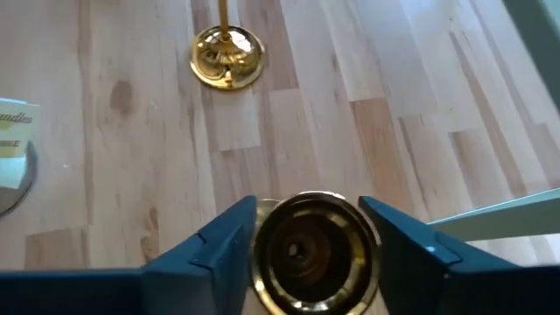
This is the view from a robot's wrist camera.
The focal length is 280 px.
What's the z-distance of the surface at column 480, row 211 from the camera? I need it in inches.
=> 6.6 inches
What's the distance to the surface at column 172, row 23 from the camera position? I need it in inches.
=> 10.3 inches
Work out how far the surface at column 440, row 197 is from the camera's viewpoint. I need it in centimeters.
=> 25.1 centimeters
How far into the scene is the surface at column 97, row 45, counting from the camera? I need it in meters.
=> 0.244 meters
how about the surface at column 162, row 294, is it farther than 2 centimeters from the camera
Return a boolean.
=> true
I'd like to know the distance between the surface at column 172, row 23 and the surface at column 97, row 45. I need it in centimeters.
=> 6.7 centimeters
